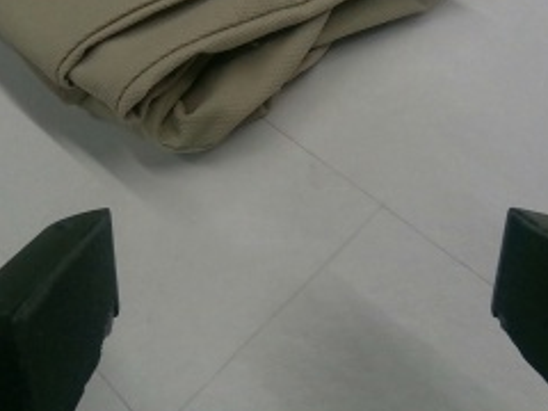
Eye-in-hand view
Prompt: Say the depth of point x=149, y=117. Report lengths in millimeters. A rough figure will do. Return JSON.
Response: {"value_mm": 146}

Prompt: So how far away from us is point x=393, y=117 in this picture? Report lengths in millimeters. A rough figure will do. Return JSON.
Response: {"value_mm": 176}

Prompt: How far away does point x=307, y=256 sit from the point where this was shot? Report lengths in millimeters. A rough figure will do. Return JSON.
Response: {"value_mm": 150}

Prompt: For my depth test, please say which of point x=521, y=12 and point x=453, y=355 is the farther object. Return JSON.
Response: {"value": "point x=521, y=12"}

